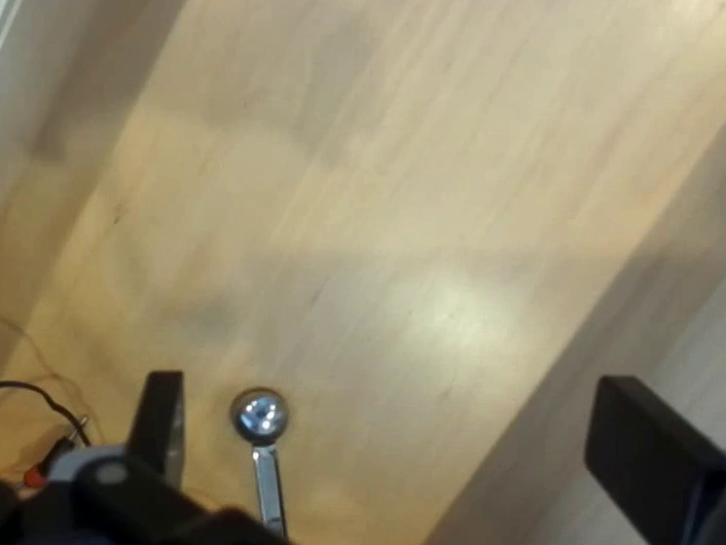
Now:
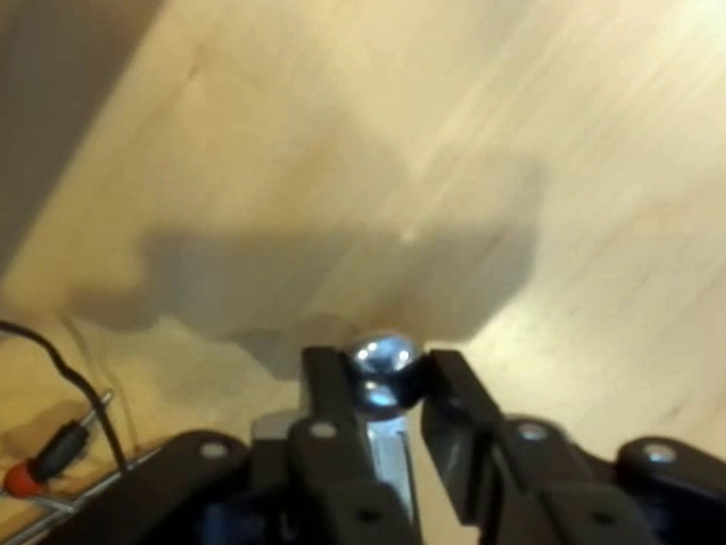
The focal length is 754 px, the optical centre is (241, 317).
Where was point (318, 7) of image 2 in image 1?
[186, 175]
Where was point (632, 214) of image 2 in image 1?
[395, 276]
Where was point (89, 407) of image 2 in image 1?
[73, 428]
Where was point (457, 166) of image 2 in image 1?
[283, 257]
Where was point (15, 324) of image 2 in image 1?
[20, 382]
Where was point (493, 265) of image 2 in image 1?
[316, 315]
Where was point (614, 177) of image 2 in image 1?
[379, 255]
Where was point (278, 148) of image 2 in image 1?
[173, 257]
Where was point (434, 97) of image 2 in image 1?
[263, 219]
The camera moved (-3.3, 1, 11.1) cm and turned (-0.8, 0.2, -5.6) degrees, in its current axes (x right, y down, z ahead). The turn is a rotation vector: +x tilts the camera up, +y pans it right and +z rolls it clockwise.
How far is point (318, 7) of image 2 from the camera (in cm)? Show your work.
Match in image 1: (186, 175)
Lens distortion: small
Corrected for the turn = (186, 175) rotated by (0.8, -0.2, 5.6) degrees = (198, 159)
Shift in y = 159 - 7 = 152 px
Pixels from centre = 159 - 317 = -158 px
Depth = (focal length · move down - pixels from centre · move ahead) / shift = (754 · 1 - (-158) · 11.1) / 152 = (754 - (-1753.8)) / 152 = 2507.8 / 152 = 16.5 cm
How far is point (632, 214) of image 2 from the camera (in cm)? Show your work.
Match in image 1: (395, 276)
Lens distortion: small
Corrected for the turn = (395, 276) rotated by (0.8, -0.2, 5.6) degrees = (396, 281)
Shift in x = 396 - 632 = -236 px
Pixels from centre = 396 - 241 = 155 px
Depth = (focal length · move right - pixels from centre · move ahead) / shift = (754 · (-3.3) - 155 · 11.1) / (-236) = (-2488.2 - 1720.5) / (-236) = -4208.7 / (-236) = 17.8 cm
